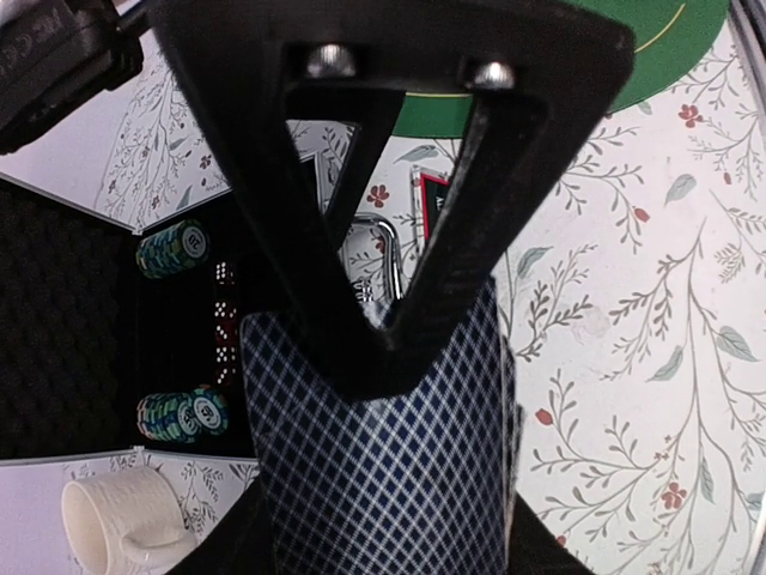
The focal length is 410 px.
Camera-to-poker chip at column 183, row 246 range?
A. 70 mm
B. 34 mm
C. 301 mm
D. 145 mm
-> C. 301 mm
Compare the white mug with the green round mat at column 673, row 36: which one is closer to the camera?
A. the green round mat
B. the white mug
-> A. the green round mat
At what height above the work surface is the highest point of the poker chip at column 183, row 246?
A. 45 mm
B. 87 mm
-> A. 45 mm
